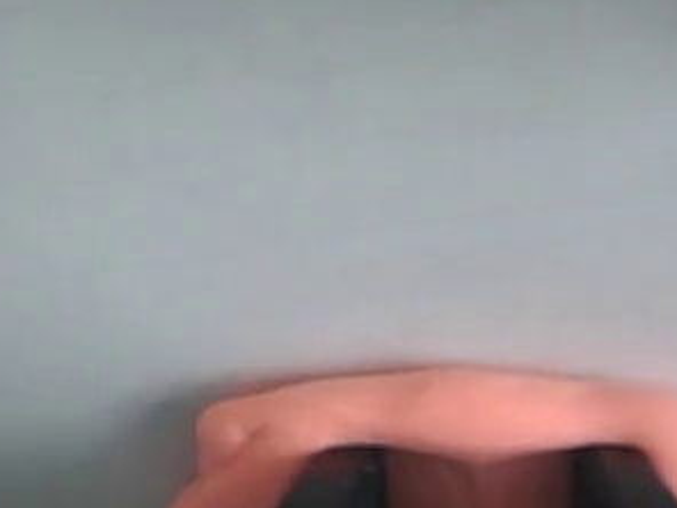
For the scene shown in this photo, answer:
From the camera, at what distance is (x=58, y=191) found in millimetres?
111

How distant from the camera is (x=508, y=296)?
0.369 ft

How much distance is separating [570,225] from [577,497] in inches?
1.05

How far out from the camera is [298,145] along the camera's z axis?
10.8cm

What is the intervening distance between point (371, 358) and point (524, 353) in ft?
0.05

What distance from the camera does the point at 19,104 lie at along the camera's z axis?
10.8 centimetres

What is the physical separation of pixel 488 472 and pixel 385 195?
0.094 feet

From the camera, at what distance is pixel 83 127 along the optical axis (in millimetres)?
108

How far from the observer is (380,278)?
11.2cm

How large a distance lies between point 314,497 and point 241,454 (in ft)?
0.03

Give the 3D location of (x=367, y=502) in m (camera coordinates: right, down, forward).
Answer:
(0.003, 0.023, 0.104)

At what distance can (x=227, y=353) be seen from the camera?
0.12 meters

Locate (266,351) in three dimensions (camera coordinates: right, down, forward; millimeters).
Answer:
(-7, 10, 116)

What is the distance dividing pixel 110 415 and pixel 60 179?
0.03 metres

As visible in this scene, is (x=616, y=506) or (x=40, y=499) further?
(x=40, y=499)

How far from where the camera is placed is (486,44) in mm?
103

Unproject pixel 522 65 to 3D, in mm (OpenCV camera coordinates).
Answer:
(17, -18, 103)

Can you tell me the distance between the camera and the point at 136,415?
0.394 ft

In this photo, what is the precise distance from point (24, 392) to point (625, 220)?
0.206 ft
